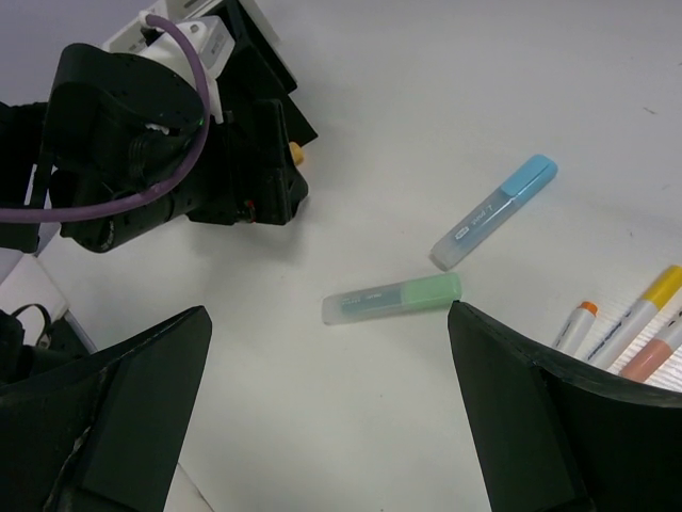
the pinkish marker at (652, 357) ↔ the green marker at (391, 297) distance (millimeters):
172
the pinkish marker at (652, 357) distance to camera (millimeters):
248
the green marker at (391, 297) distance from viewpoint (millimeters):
335
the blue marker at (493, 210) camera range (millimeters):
327
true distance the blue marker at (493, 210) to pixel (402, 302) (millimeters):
101
